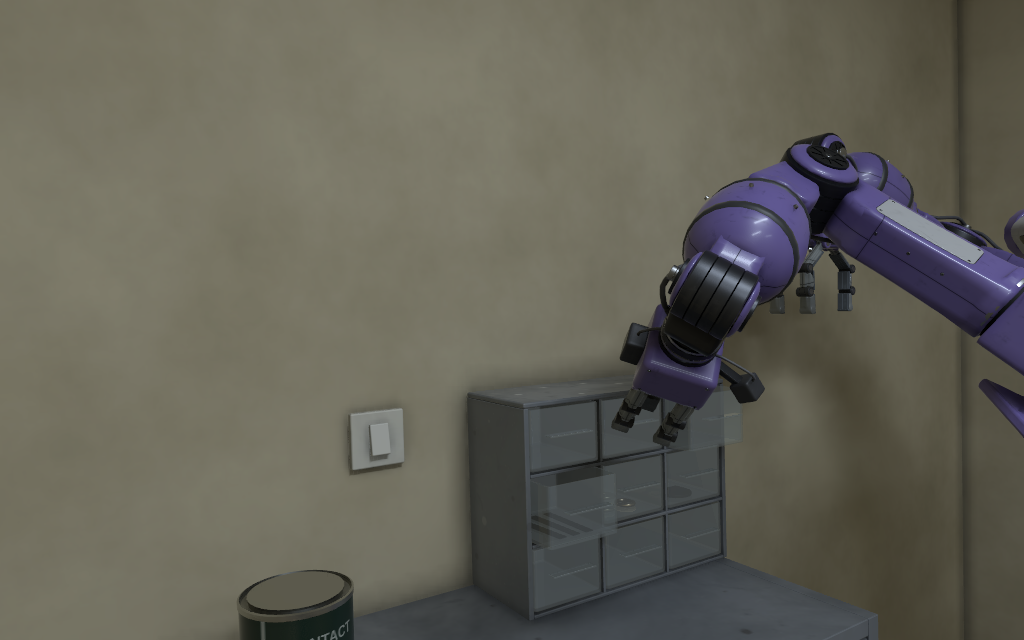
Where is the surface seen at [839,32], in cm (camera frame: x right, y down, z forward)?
(75.3, -66.1, 160.7)

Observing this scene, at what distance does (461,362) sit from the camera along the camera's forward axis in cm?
108.2

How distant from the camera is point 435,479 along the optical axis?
1060 millimetres

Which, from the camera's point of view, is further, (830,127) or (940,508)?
(940,508)

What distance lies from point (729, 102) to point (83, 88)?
3.681 feet

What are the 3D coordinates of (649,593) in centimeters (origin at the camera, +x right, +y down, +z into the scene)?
(20.5, 40.7, 104.2)

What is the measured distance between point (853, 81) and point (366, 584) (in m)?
1.52

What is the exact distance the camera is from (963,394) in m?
1.92

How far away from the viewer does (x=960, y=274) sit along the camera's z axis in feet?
2.59

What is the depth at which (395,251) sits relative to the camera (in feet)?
3.35

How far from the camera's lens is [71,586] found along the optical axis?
0.81 metres

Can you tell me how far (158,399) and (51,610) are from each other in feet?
0.85

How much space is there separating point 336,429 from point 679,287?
1.790 feet

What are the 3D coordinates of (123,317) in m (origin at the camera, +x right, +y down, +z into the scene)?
(-0.464, -0.003, 0.835)

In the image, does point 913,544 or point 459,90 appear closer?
point 459,90

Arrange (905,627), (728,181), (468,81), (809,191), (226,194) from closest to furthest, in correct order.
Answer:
(809,191) → (226,194) → (468,81) → (728,181) → (905,627)

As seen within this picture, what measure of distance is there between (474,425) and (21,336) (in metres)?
0.58

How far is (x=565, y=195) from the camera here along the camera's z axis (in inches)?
46.76

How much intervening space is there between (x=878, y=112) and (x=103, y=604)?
182.8 cm

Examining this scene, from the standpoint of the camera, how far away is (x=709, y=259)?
2.147ft

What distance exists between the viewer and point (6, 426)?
0.77 meters

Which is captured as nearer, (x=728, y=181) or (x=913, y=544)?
(x=728, y=181)

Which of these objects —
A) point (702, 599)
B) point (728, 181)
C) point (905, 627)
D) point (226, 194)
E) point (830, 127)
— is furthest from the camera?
point (905, 627)
